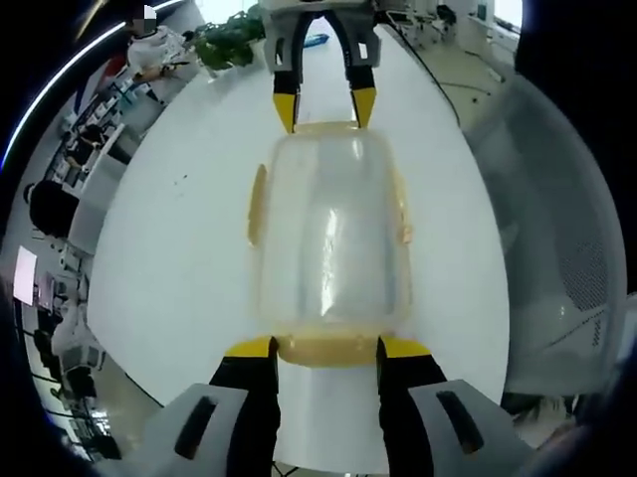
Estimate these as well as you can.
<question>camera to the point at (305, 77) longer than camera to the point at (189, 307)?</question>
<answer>Yep.</answer>
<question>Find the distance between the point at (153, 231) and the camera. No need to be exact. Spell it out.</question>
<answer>Fourteen inches.</answer>
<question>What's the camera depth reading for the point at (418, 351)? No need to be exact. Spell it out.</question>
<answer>Three inches.</answer>
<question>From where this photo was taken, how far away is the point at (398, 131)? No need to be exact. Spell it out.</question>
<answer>Twelve inches.</answer>
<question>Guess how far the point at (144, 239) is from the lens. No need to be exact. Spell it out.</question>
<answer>Fourteen inches.</answer>
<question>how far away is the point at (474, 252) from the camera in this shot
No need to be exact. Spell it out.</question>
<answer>Nine inches.</answer>
